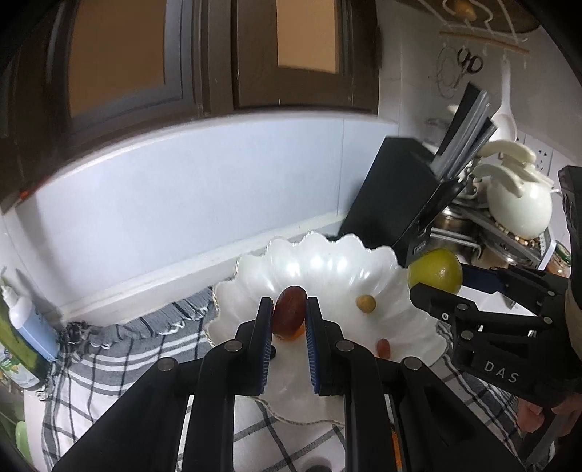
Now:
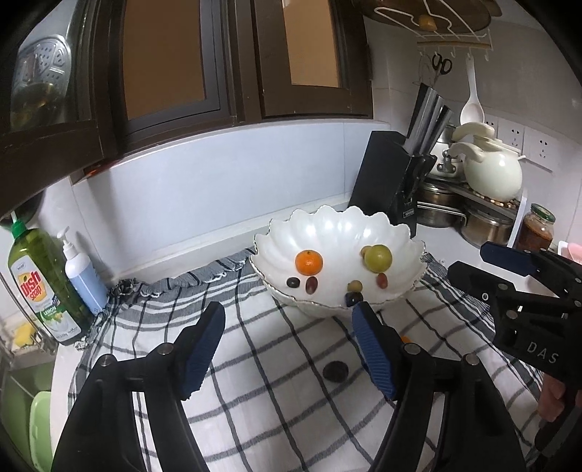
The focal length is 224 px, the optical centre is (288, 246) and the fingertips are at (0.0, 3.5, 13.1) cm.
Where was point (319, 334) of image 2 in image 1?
[299, 426]
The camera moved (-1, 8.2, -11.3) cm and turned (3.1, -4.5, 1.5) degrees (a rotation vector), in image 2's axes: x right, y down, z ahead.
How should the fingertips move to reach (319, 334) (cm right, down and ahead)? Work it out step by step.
Match in image 1: (299, 426)
Lens distortion: too large to triangulate
Depth by eye ~ 28.6 cm
Right of the camera ~ 4.2 cm
Down from the camera ~ 11.9 cm
Offset = (right, down, depth) - fingertips = (4.2, 11.9, 28.6) - (0.0, 3.5, 13.1) = (4.2, 8.4, 15.5) cm
Is that point where the fingertips would close? no
